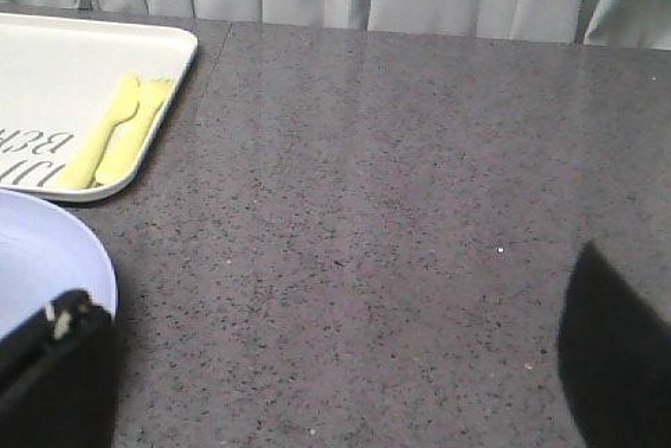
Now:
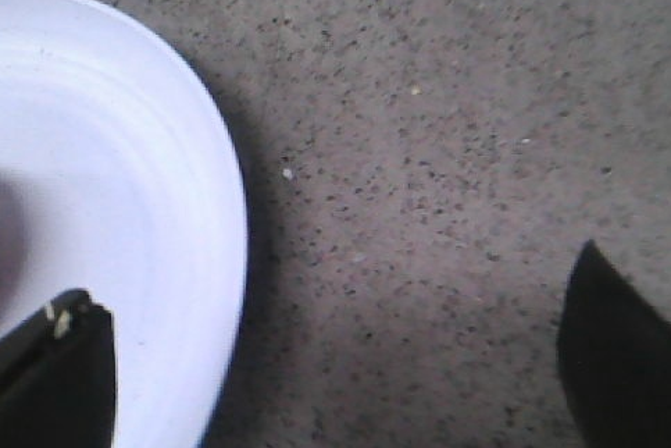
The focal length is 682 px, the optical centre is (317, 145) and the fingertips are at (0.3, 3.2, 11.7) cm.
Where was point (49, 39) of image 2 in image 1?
out of view
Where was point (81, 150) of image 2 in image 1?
[8, 287]
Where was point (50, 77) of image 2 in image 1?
out of view
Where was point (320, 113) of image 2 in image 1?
[168, 272]
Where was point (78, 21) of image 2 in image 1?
[21, 209]
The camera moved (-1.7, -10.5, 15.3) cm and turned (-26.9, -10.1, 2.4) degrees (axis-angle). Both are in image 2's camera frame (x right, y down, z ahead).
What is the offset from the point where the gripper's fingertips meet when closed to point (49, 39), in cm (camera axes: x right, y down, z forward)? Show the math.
Same point in image 1: out of view, so can't triangulate
Depth ≈ 26.2 cm
Right of the camera = (x - centre x) · depth / focal length = (49 - 317) · 26.2 / 682 = -10.3 cm
Down from the camera = (y - centre y) · depth / focal length = (39 - 145) · 26.2 / 682 = -4.1 cm
Offset = (right, down, depth) - fingertips = (-10.3, -4.1, 26.2) - (0.3, 3.2, 11.7) = (-10.6, -7.3, 14.5) cm
Is that point where the fingertips would close? no
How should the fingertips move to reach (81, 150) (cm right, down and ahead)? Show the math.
Same point in image 1: (8, 287)
Lens distortion: small
Without the rotation = (8, 287) rotated by (26.9, 10.1, -2.4) degrees = (142, -29)
Parallax in y = -29 - 150 = -179 px
Pixels from centre = -29 - 145 = -174 px
Depth = (focal length · move down - pixels from centre · move ahead) / parallax = (682 · (-10.5) - (-174) · 15.3) / (-179) = (-7161 - (-2662.2)) / (-179) = -4498.8 / (-179) = 25.1 cm
Right of the camera = (x - centre x) · depth / focal length = (81 - 317) · 25.1 / 682 = -8.7 cm
Down from the camera = (y - centre y) · depth / focal length = (150 - 145) · 25.1 / 682 = 0.2 cm
Offset = (right, down, depth) - fingertips = (-8.7, 0.2, 25.1) - (0.3, 3.2, 11.7) = (-9.0, -3.0, 13.4) cm
Is that point where the fingertips would close? no
